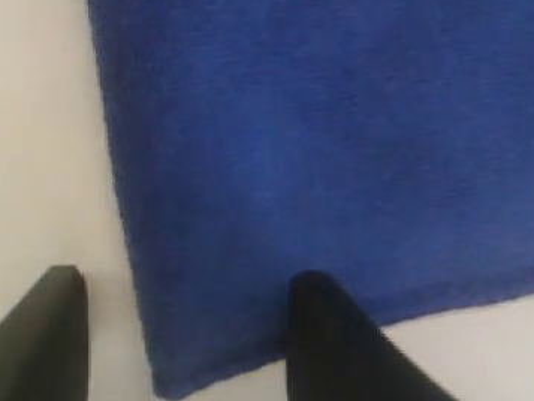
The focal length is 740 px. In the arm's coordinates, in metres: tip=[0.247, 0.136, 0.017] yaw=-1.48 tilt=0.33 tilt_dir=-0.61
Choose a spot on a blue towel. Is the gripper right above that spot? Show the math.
Blue towel: pixel (380, 18)
Where the gripper would land: (177, 313)
Offset right in the picture ≈ 0.035 m
Offset up in the picture ≈ 0.051 m
Picture right, in the arm's axes = (cos(yaw), sin(yaw)) = (cos(-1.48), sin(-1.48)) = (0.091, -0.996)
Picture up, in the arm's axes = (-sin(yaw), cos(yaw)) = (0.996, 0.091)
Move = offset right * picture right + offset up * picture up = 0.035 * (0.091, -0.996) + 0.051 * (0.996, 0.091) = (0.054, -0.030) m
Target = tip + move = (0.247, 0.136) + (0.054, -0.030) = (0.301, 0.106) m
Distance to move = sqrt(0.054^2 + (-0.030)^2) = 0.062 m
Lined up (within 0.02 m)? 0.062 >= 0.02, so no
